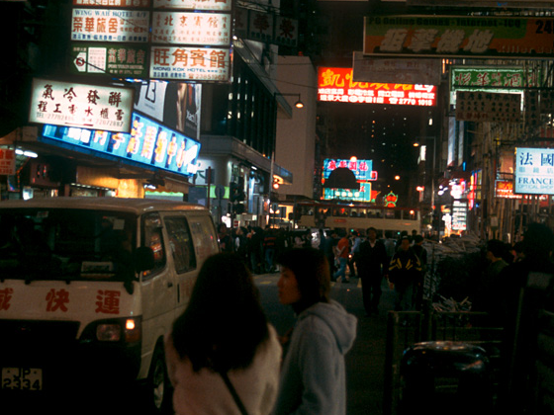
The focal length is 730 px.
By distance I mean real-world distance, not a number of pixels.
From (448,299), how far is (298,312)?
7.94 metres

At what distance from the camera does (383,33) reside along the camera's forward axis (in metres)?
8.41

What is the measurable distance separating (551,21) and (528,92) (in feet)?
32.8

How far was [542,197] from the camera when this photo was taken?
2444 centimetres

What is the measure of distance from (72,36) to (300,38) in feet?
15.6

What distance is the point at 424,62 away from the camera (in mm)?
13828

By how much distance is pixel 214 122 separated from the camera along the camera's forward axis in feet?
143

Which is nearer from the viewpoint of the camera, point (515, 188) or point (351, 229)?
point (515, 188)

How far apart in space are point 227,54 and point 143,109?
1207cm

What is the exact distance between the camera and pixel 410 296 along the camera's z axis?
16597 mm

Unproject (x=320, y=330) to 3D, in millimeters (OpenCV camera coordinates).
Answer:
(185, 528, 3140)

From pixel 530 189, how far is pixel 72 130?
1186 centimetres

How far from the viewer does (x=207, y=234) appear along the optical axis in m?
9.66

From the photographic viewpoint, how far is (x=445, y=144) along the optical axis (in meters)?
76.5

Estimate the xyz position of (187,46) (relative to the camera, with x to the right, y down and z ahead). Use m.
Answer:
(-1.51, -2.71, 12.21)

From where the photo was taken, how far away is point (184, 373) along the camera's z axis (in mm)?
2841

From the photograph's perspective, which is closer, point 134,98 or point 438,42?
point 438,42

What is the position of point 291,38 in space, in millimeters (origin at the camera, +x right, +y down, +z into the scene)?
(291, -3440, 14627)

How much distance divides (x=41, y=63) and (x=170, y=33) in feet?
25.6

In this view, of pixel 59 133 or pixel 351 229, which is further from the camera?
pixel 351 229

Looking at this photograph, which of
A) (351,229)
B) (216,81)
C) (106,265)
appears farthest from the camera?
(351,229)

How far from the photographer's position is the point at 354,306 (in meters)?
19.1

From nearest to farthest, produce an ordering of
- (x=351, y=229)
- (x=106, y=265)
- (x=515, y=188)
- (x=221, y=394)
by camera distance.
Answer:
(x=221, y=394) < (x=106, y=265) < (x=515, y=188) < (x=351, y=229)
